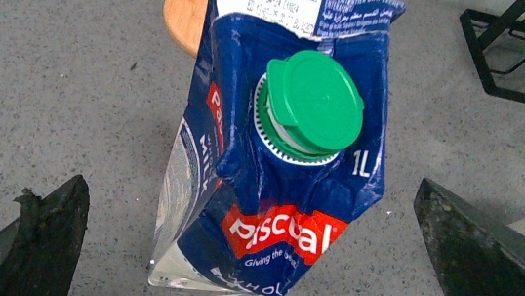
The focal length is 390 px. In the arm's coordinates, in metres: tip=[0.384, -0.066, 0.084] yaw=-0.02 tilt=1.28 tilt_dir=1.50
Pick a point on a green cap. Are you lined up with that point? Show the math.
Green cap: at (315, 99)
Where the gripper would land, going straight down: (240, 217)
Offset right in the image ~ 0.017 m
Offset up in the image ~ 0.023 m
Image right, in the arm's axes = (cos(yaw), sin(yaw)) = (cos(-0.02), sin(-0.02)) = (1.000, -0.020)
Image up, in the arm's axes = (-sin(yaw), cos(yaw)) = (0.020, 1.000)
Move = offset right * image right + offset up * image up = 0.017 * (1.000, -0.020) + 0.023 * (0.020, 1.000) = (0.017, 0.023) m
New position = tip + move = (0.384, -0.066) + (0.017, 0.023) = (0.401, -0.043) m
Distance to move = sqrt(0.017**2 + 0.023**2) = 0.029 m
Lined up (within 0.02 m)? 0.029 >= 0.02, so no
